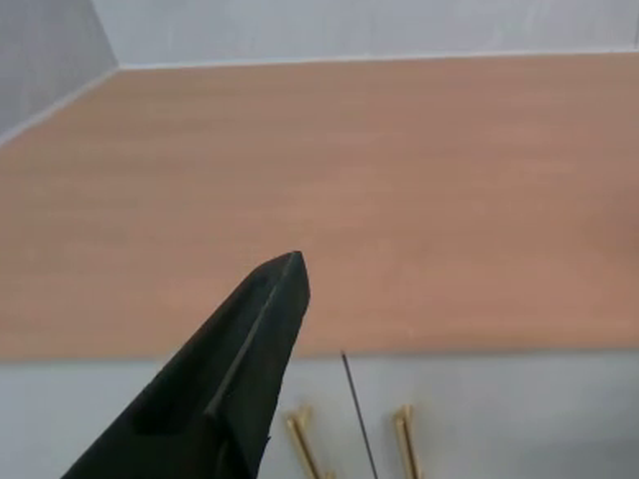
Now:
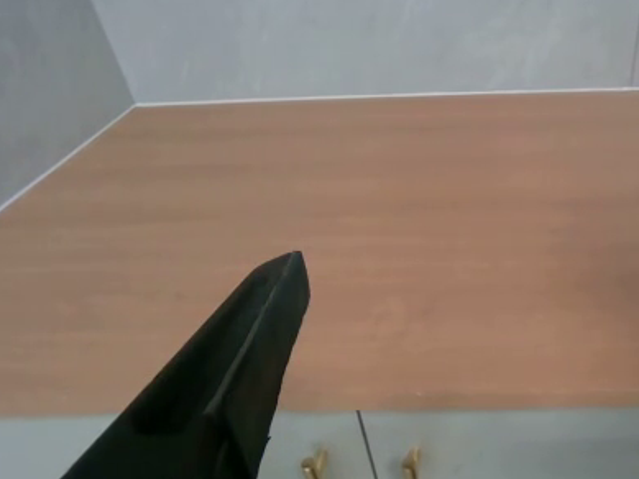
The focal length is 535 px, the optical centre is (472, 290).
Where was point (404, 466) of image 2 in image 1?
[396, 420]
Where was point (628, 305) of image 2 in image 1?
[638, 248]
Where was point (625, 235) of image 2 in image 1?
[633, 182]
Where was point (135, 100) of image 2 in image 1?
[118, 62]
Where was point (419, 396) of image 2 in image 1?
[410, 336]
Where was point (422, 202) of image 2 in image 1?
[418, 153]
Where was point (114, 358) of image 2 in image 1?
[79, 302]
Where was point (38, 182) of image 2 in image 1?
[13, 138]
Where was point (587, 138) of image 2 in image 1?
[591, 95]
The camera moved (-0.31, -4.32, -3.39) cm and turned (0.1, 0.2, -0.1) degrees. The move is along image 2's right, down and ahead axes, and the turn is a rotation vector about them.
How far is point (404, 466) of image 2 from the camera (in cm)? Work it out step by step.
In image 1: (396, 420)
Lens distortion: small
With the camera's turn undone = (396, 420) rotated by (-0.1, -0.2, 0.1) degrees = (394, 421)
Parallax in y = 421 - 466 = -45 px
Pixels from centre = 421 - 290 = 131 px
Depth = (focal length × move down - pixels from centre × move ahead) / parallax = (535 × (-4.32) - 131 × (-3.39)) / (-45) = (-2311.2 - (-444.09)) / (-45) = -1867.11 / (-45) = 41.5 cm
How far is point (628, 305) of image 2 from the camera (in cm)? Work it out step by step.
In image 1: (638, 248)
Lens distortion: small
With the camera's turn undone = (638, 248) rotated by (-0.1, -0.2, 0.1) degrees = (636, 249)
Parallax in y = 249 - 305 = -56 px
Pixels from centre = 249 - 290 = -41 px
Depth = (focal length × move down - pixels from centre × move ahead) / parallax = (535 × (-4.32) - (-41) × (-3.39)) / (-56) = (-2311.2 - 138.99) / (-56) = -2450.19 / (-56) = 43.8 cm
